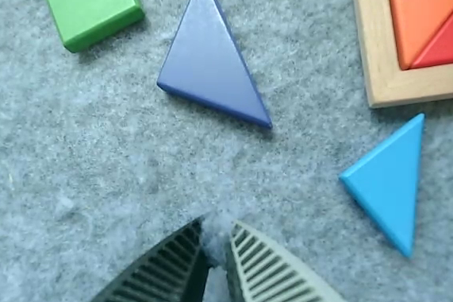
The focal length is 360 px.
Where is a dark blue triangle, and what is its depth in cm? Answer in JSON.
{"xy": [205, 71], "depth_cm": 13.1}
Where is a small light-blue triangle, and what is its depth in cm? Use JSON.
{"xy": [381, 181], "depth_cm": 11.7}
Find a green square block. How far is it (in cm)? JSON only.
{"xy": [92, 8], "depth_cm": 14.2}
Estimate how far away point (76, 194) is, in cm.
14.5
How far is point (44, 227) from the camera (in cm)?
14.6
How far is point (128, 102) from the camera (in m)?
0.14
